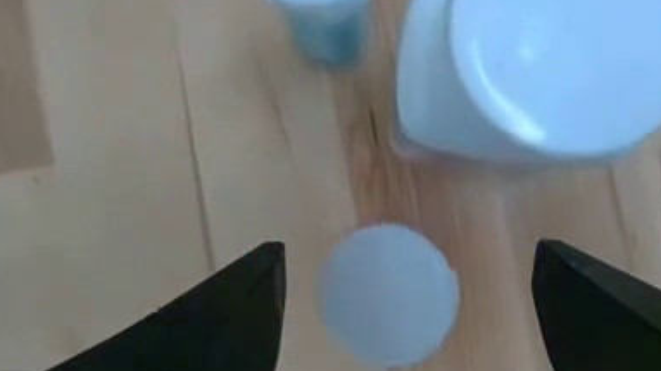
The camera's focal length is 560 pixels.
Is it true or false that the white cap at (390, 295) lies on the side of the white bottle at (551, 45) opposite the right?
true
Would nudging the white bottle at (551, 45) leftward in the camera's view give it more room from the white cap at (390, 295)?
no
